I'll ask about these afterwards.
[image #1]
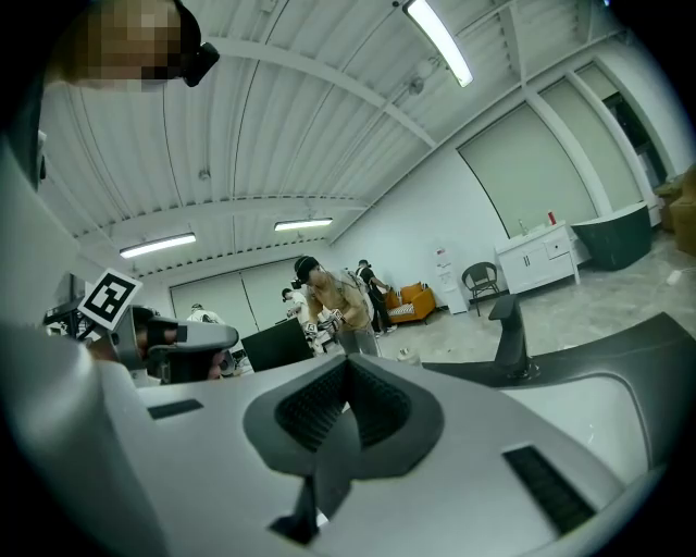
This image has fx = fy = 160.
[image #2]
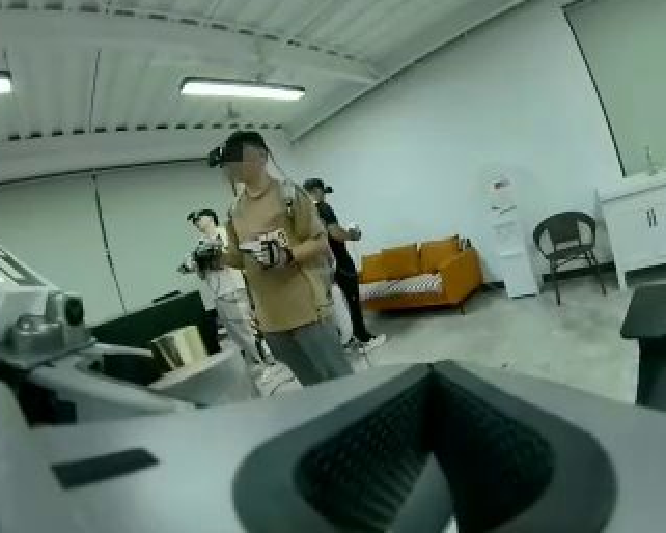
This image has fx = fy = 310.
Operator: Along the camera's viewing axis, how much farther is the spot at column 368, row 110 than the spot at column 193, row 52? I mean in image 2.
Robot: 1.53 meters
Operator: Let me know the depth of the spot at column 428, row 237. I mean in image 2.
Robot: 3.47 meters
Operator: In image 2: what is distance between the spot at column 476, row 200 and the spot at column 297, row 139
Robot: 2.94 meters
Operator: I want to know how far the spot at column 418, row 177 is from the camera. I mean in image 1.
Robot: 2.72 meters
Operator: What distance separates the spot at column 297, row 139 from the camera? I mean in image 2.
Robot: 4.63 meters
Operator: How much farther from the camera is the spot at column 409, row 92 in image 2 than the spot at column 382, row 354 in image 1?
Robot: 0.77 meters
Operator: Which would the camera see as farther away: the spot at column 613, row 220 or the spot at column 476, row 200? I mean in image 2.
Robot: the spot at column 476, row 200
